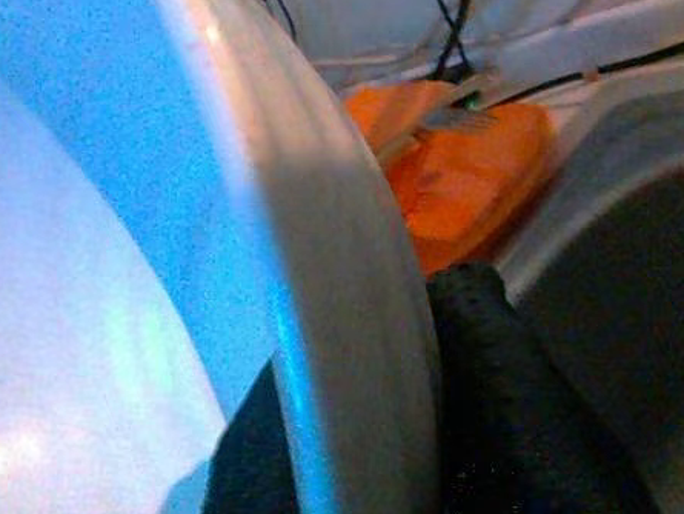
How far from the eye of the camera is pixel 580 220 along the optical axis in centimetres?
31.2

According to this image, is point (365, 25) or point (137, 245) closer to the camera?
point (137, 245)

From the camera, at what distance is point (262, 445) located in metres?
0.066

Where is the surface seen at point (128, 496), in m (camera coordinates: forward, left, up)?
(0.170, 0.058, -0.065)

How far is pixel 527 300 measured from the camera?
29.6 cm

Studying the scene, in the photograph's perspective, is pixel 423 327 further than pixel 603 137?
No

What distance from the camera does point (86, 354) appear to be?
0.179 m

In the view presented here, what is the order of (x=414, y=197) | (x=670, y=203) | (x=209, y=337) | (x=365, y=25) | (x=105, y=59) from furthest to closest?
(x=365, y=25)
(x=414, y=197)
(x=670, y=203)
(x=209, y=337)
(x=105, y=59)

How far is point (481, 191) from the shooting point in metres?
0.365

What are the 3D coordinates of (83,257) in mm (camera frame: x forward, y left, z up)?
(177, 74, 0)

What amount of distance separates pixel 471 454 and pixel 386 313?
0.018m

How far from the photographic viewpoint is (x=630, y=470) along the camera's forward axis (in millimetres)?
62

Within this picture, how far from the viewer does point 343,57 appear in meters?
0.616

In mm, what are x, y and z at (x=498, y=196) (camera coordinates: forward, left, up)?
(349, -89, 35)

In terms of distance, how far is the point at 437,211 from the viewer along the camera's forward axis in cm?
38.3

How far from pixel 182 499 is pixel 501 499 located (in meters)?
0.127

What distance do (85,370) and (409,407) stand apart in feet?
0.464

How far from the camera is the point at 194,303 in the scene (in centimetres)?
16.8

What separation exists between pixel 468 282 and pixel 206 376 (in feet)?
0.343

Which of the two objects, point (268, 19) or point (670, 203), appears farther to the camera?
point (670, 203)

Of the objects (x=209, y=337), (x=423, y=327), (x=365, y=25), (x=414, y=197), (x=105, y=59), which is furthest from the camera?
(x=365, y=25)

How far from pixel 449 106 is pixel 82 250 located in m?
0.252
